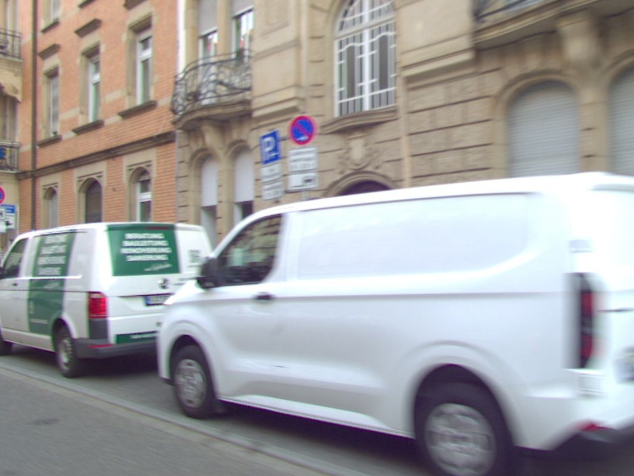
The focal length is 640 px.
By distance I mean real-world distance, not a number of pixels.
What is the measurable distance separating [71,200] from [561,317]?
57.6ft

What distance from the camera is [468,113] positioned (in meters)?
8.53

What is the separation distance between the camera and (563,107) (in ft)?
25.4

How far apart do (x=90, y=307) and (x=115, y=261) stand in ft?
1.98

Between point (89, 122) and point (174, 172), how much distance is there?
18.4 feet

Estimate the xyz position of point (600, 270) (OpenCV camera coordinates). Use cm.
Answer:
(156, 17, 334)

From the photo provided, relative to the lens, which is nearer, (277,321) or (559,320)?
(559,320)

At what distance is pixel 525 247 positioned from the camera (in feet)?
11.8

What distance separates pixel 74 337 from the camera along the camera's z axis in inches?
322

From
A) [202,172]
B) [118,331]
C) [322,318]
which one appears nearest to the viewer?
[322,318]

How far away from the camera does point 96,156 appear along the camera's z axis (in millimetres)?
17435

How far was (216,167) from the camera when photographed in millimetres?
13687

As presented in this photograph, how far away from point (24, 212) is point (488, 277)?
20.5 metres

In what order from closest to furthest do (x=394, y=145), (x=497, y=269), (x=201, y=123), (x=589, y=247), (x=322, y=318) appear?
1. (x=589, y=247)
2. (x=497, y=269)
3. (x=322, y=318)
4. (x=394, y=145)
5. (x=201, y=123)

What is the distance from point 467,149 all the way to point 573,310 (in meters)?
5.40

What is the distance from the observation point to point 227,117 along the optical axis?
497 inches

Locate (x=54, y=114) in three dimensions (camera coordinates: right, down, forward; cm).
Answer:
(-785, -363, 2073)

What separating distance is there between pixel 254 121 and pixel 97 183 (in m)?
6.95

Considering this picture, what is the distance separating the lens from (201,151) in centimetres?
1385

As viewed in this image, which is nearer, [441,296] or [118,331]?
[441,296]

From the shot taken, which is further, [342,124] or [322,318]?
[342,124]

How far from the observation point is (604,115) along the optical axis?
7.17 meters

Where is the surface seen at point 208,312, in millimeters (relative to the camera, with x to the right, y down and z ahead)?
(-942, 641, 5818)
